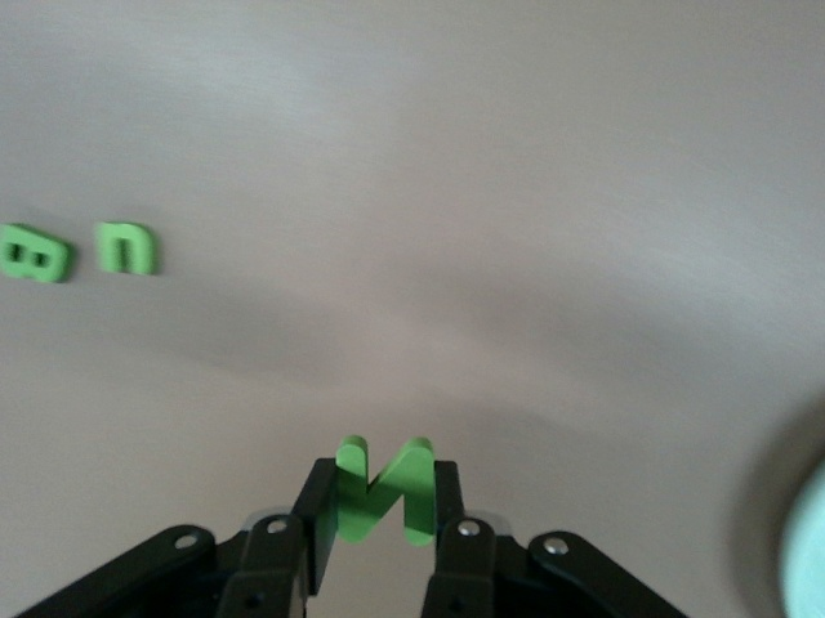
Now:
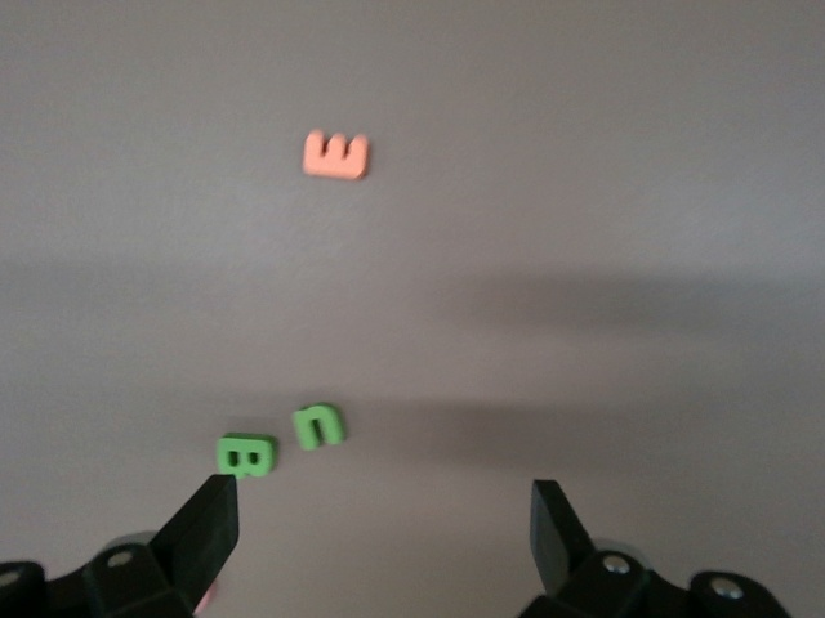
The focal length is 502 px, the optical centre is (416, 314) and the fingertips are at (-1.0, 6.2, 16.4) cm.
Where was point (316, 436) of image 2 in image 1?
[119, 260]
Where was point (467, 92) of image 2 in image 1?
out of view
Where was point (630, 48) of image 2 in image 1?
out of view
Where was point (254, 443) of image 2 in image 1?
[45, 243]
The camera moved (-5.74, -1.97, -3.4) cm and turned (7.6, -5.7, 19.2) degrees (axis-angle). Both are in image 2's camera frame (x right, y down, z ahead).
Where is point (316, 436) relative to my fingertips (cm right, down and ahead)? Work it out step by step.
In image 1: (119, 260)
Lens distortion: small
With the camera's turn undone = (119, 260) rotated by (-7.6, 5.7, -19.2) degrees = (190, 415)
Disparity in x = 190 - 316 = -126 px
Pixels from centre = 190 - 416 = -226 px
Depth = (focal length * move right - pixels from centre * move ahead) / disparity = (502 * (-5.74) - (-226) * (-3.4)) / (-126) = (-2881.48 - 768.4) / (-126) = -3649.88 / (-126) = 29.0 cm
Right of the camera = (x - centre x) * depth / focal length = (316 - 416) * 29.0 / 502 = -5.8 cm
Down from the camera = (y - centre y) * depth / focal length = (436 - 314) * 29.0 / 502 = 7.0 cm
From the fingertips = (right, down, depth) - fingertips = (-5.8, 7.0, 29.0) - (-1.0, 6.2, 16.4) = (-4.8, 0.8, 12.6) cm
Would the fingertips close on that exact spot? no
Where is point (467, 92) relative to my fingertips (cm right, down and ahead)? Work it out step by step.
In image 1: out of view, so can't triangulate
Depth by eye: about 26.2 cm
Right of the camera = (x - centre x) * depth / focal length = (467 - 416) * 26.2 / 502 = 2.7 cm
Down from the camera = (y - centre y) * depth / focal length = (92 - 314) * 26.2 / 502 = -11.6 cm
From the fingertips = (right, down, depth) - fingertips = (2.7, -11.6, 26.2) - (-1.0, 6.2, 16.4) = (3.7, -17.8, 9.8) cm
Would the fingertips close on that exact spot? no
